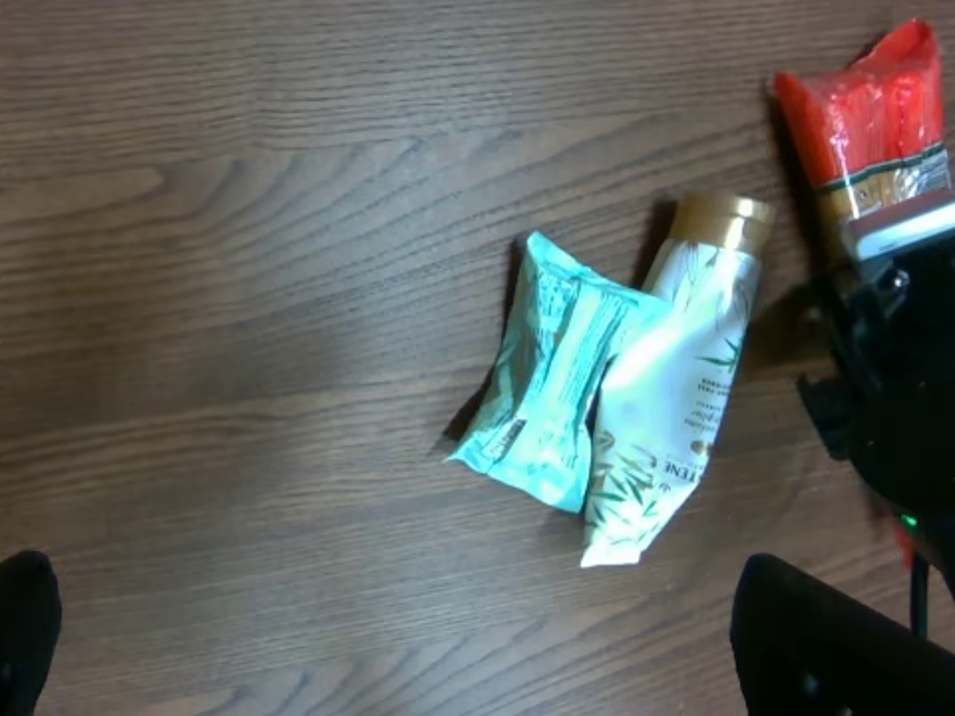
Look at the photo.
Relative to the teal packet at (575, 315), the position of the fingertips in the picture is lower.
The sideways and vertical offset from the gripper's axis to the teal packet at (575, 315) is 9.5 cm right and 5.0 cm down.
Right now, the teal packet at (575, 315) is 25.3 cm from the gripper tips.
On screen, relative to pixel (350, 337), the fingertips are lower.
